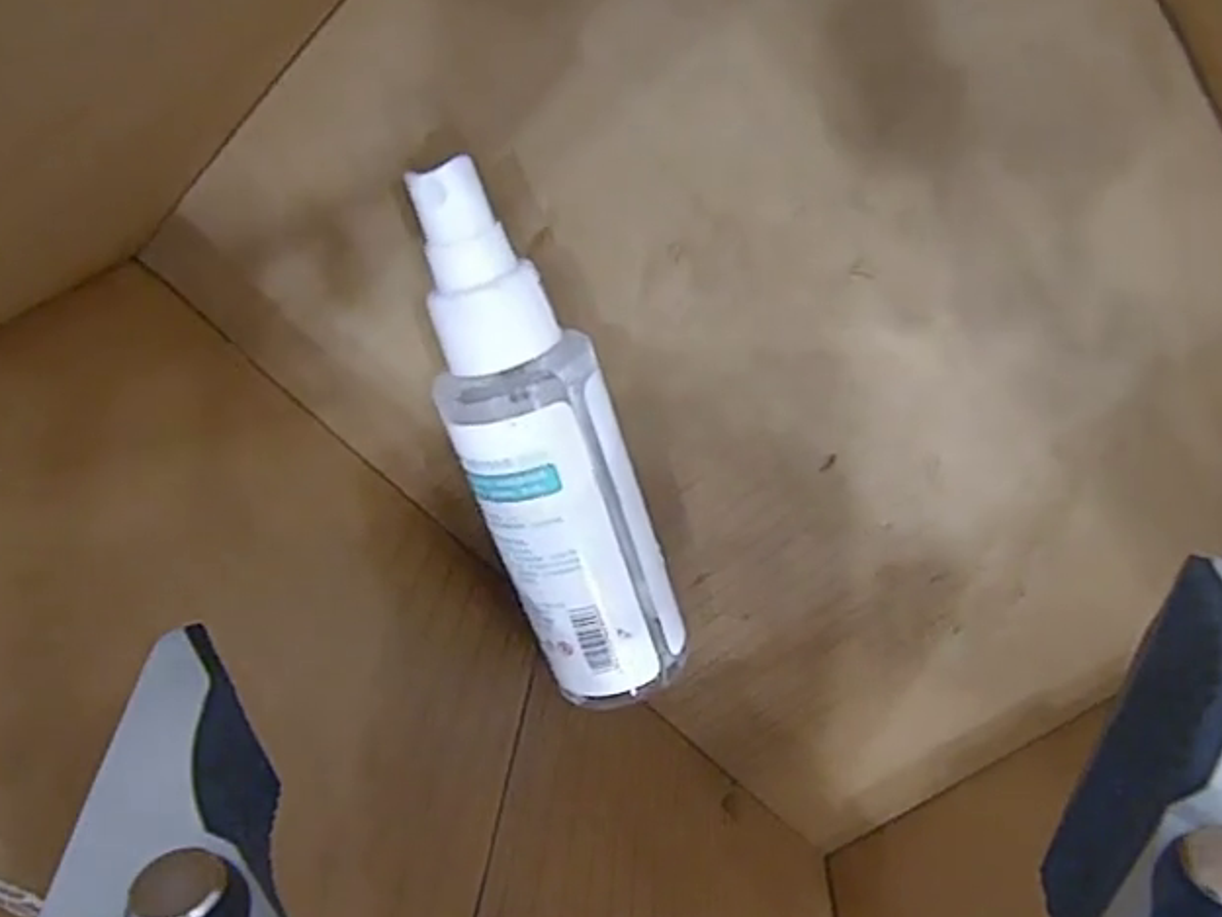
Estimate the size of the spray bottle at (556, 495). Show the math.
Real size ≈ 13.8 cm
Edge pixels: (441, 165), (629, 701)
Apparent size = √((629 − 441)² + (701 − 165)²) = 568 px
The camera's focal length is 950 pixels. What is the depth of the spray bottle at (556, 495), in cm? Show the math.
Depth = focal length × real size ÷ apparent size = 950 × 13.8 ÷ 568 = 23.1 cm
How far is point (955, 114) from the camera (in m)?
0.219
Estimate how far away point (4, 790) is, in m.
0.136
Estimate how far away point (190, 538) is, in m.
0.193
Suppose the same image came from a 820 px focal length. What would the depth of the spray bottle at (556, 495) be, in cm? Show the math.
Depth = focal length × real size ÷ apparent size = 820 × 13.8 ÷ 568 = 19.9 cm
